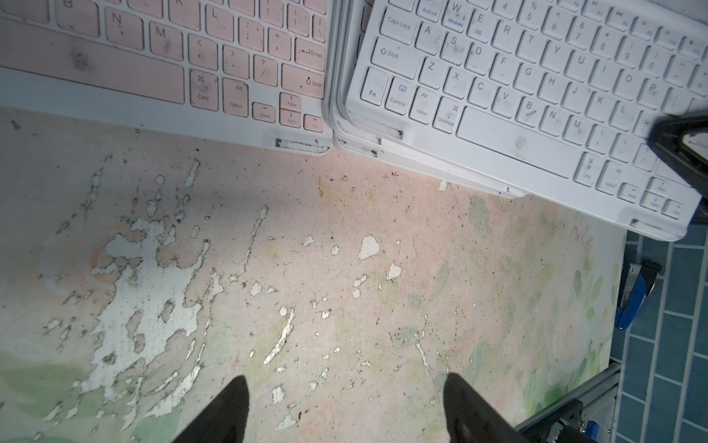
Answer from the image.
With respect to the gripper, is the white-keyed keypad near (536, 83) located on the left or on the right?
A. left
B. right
B.
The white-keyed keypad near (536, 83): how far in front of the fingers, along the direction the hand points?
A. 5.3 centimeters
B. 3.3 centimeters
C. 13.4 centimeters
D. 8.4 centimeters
C.
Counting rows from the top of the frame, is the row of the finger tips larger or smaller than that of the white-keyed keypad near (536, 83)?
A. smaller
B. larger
B.
